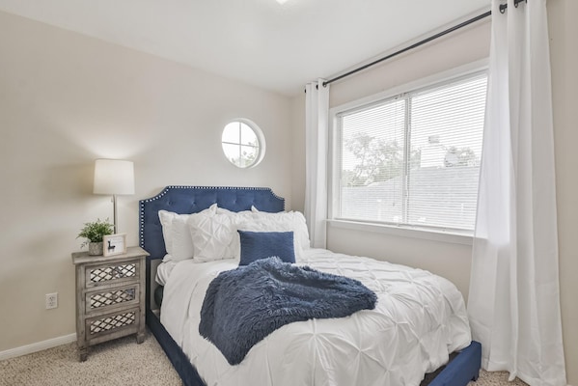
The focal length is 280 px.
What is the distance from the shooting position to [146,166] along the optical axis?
2618 millimetres

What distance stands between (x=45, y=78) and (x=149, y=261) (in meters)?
1.72

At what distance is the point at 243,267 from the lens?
1832 mm

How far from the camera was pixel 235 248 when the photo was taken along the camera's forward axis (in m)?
2.37

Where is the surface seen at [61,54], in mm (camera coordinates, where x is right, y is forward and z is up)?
(-1862, 2217, 1132)

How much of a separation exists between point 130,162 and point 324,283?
1856mm

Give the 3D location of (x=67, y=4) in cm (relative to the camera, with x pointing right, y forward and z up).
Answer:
(-159, 194, 135)

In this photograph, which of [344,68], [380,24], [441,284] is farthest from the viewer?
[344,68]

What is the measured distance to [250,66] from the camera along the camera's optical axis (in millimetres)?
2887

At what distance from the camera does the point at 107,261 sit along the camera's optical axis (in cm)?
206

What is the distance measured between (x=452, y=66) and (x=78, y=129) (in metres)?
3.16

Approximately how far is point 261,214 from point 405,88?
1.82 meters

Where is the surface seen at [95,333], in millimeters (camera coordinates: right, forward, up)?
(-1434, 2028, -1037)

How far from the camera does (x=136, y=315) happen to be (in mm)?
2215

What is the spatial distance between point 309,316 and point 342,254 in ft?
5.42

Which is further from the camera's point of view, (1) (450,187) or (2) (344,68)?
(2) (344,68)

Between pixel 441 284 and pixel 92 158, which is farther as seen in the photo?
pixel 92 158

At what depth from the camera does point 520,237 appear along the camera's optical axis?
1.88 metres

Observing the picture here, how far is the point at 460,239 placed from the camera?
2.22 meters

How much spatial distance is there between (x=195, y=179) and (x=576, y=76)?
3075mm

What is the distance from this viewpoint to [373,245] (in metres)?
2.84

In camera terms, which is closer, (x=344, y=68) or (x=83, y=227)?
(x=83, y=227)

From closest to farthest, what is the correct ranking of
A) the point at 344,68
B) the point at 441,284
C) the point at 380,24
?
the point at 441,284
the point at 380,24
the point at 344,68
